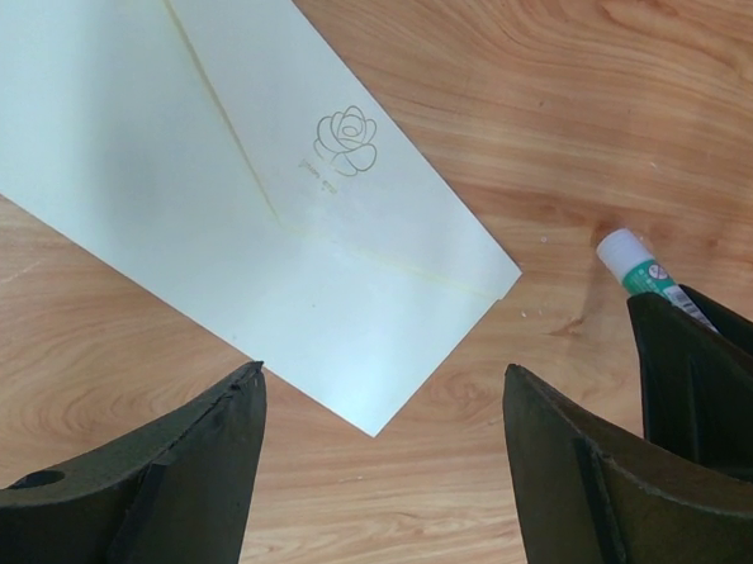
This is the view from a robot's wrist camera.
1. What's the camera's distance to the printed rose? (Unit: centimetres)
21.2
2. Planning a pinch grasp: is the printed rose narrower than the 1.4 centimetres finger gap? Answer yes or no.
no
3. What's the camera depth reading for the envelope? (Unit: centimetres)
18.5
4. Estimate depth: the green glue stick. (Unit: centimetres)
26.4
